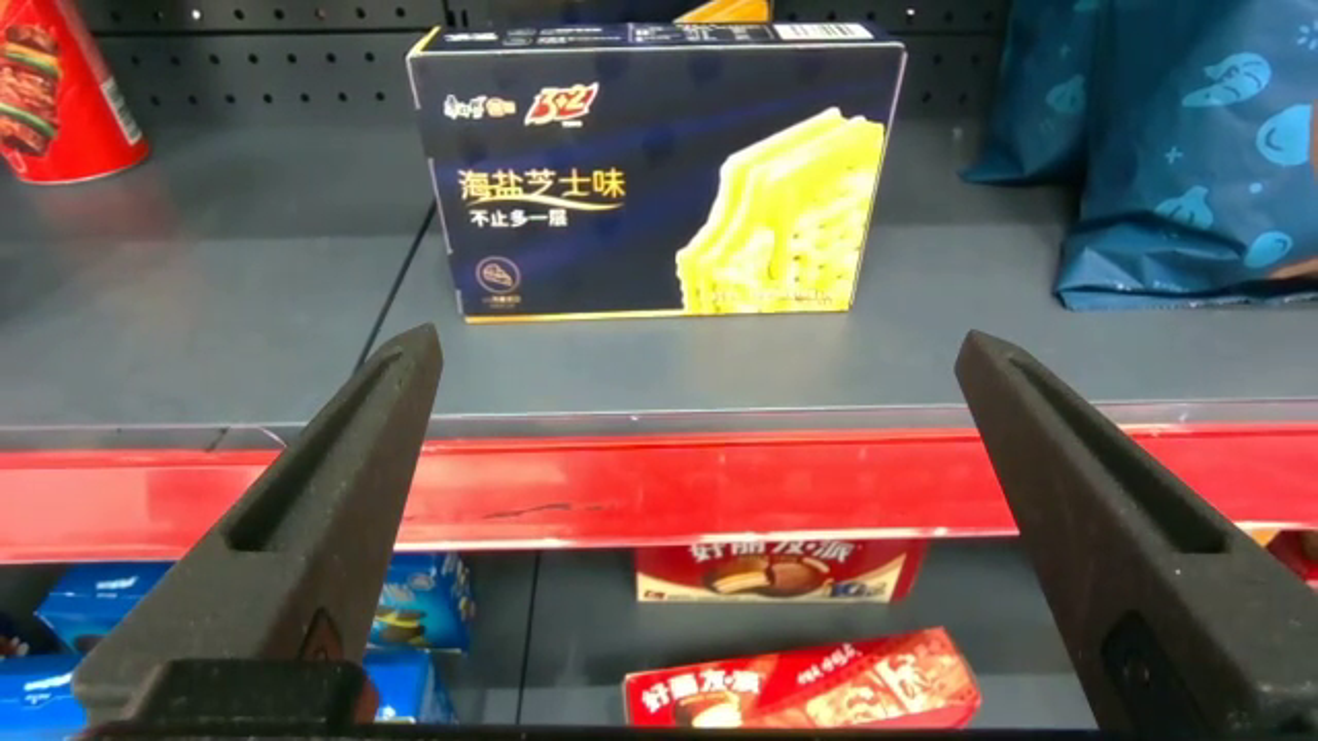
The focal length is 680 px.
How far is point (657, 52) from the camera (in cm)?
27.4
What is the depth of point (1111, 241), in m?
0.352
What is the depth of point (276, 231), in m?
0.400
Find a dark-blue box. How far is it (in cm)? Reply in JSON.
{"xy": [660, 175], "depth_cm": 30.9}
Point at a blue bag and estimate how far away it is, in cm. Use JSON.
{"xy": [1174, 143], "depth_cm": 33.0}
